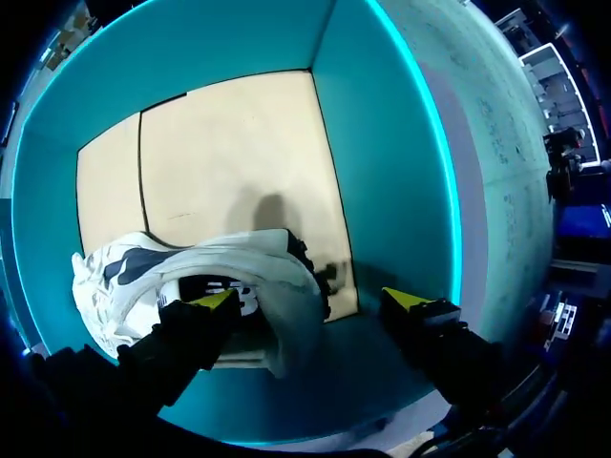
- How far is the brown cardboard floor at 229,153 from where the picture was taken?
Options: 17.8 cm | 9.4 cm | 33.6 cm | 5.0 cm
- 17.8 cm
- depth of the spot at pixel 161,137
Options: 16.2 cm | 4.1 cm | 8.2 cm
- 16.2 cm
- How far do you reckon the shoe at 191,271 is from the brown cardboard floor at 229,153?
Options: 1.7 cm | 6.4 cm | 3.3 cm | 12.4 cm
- 12.4 cm
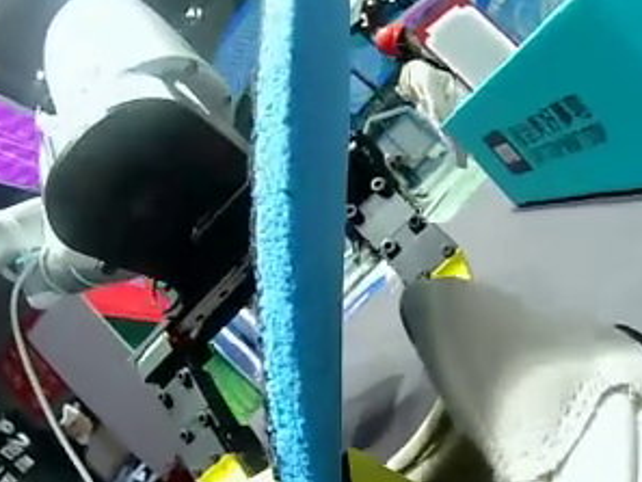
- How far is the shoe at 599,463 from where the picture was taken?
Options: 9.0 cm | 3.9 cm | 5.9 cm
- 5.9 cm
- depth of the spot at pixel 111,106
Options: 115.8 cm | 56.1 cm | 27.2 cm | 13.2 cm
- 13.2 cm
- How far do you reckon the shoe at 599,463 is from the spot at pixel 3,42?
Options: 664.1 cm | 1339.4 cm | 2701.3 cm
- 664.1 cm
